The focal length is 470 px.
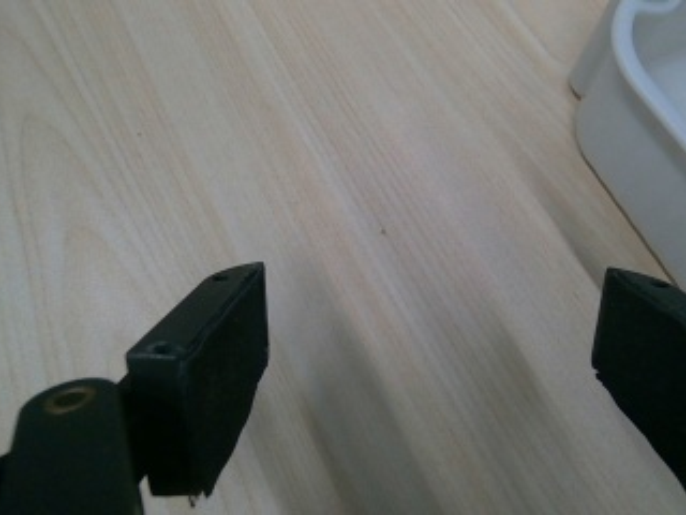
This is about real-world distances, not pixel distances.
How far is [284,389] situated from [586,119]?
0.376 ft

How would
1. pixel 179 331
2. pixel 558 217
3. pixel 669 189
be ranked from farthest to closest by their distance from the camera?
pixel 558 217
pixel 669 189
pixel 179 331

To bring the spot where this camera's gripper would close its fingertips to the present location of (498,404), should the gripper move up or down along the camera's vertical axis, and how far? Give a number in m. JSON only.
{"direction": "down", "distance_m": 0.031}

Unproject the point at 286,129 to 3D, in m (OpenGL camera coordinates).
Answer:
(-0.017, 0.040, -0.149)

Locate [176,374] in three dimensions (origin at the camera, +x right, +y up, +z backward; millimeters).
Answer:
(-22, -15, -64)

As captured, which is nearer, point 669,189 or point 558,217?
point 669,189

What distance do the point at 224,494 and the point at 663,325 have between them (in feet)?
0.335

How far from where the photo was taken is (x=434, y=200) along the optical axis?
0.450 ft

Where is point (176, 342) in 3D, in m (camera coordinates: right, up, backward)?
(-0.023, -0.012, -0.067)

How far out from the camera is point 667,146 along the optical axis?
104mm

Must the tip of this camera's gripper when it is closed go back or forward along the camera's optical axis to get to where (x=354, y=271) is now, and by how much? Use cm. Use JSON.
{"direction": "forward", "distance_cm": 2.0}

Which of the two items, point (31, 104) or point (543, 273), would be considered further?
point (31, 104)

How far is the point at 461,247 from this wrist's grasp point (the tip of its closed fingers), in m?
0.027

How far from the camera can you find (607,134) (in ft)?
0.403

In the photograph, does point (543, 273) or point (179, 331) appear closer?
point (179, 331)

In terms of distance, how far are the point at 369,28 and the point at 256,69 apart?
0.042 m

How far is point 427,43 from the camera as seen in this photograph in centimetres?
15.7

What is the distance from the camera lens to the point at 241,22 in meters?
0.165

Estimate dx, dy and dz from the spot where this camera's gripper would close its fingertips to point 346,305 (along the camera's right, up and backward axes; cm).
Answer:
(-1.8, -0.7, -1.7)

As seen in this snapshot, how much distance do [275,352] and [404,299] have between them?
1.47 inches

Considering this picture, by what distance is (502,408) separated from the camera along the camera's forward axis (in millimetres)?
116

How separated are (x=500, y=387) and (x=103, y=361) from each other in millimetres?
104

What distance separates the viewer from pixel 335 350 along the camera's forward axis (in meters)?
0.124

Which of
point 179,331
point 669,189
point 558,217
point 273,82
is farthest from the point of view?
point 273,82

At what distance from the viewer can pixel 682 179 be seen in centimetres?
10.4

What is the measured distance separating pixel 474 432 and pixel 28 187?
0.145 metres

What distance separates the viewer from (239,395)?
82 millimetres
